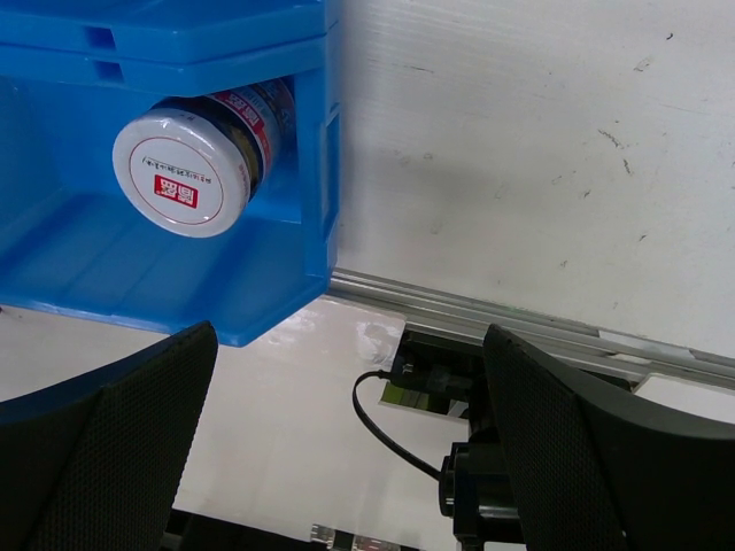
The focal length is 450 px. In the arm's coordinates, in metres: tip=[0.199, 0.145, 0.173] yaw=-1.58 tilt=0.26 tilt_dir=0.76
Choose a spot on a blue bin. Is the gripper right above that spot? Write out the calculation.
Blue bin: pixel (85, 63)
Going straight down, the gripper lands at: (409, 136)
Gap right in the picture: about -0.110 m
Gap up in the picture: about 0.065 m
Picture right, in the arm's axes = (cos(yaw), sin(yaw)) = (cos(-1.58), sin(-1.58)) = (-0.009, -1.000)
Picture up, in the arm's axes = (-sin(yaw), cos(yaw)) = (1.000, -0.009)
Move = gap right * picture right + gap up * picture up = -0.110 * (-0.009, -1.000) + 0.065 * (1.000, -0.009) = (0.066, 0.109) m
New position = tip + move = (0.199, 0.145) + (0.066, 0.109) = (0.265, 0.254) m
Distance to move = sqrt(0.066^2 + 0.109^2) = 0.127 m
Lined up (within 0.02 m)? 0.127 >= 0.02, so no
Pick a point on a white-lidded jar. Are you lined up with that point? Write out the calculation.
White-lidded jar: pixel (192, 160)
Going straight down, the gripper lands at: (409, 136)
Gap right in the picture: about -0.084 m
Gap up in the picture: about 0.024 m (measured in the arm's xy plane; from this camera angle, the point appears below the landing spot)
Picture right, in the arm's axes = (cos(yaw), sin(yaw)) = (cos(-1.58), sin(-1.58)) = (-0.009, -1.000)
Picture up, in the arm's axes = (-sin(yaw), cos(yaw)) = (1.000, -0.009)
Move = gap right * picture right + gap up * picture up = -0.084 * (-0.009, -1.000) + 0.024 * (1.000, -0.009) = (0.025, 0.084) m
New position = tip + move = (0.199, 0.145) + (0.025, 0.084) = (0.224, 0.229) m
Distance to move = sqrt(0.025^2 + 0.084^2) = 0.088 m
Lined up (within 0.02 m)? 0.088 >= 0.02, so no
